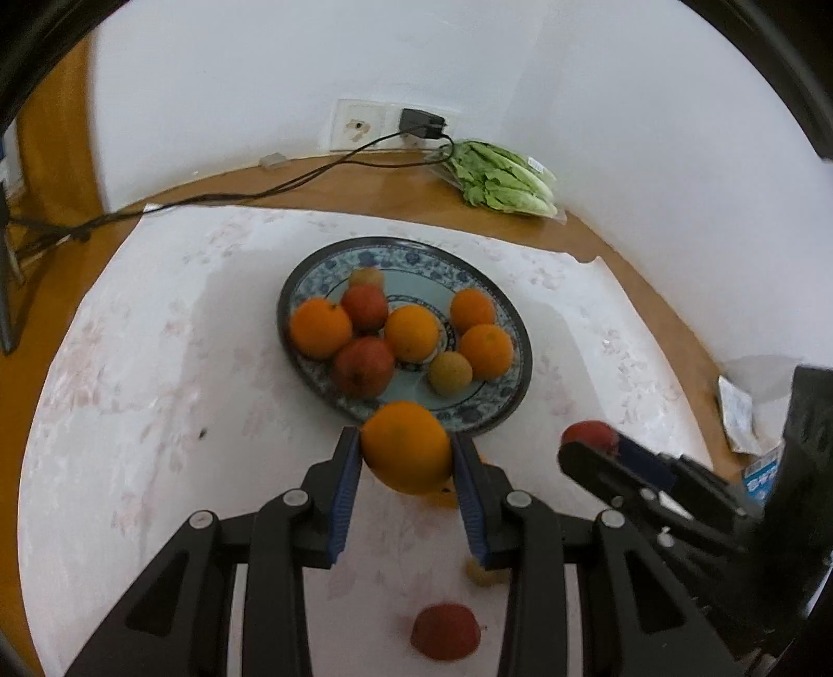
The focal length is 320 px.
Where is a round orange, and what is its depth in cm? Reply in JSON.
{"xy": [319, 325], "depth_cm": 16.5}
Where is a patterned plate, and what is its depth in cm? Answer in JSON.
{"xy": [420, 273], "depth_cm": 25.8}
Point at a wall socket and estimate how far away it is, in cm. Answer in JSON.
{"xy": [360, 121], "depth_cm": 38.7}
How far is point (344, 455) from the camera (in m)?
0.100
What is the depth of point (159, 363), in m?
0.156
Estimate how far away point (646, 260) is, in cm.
47.6
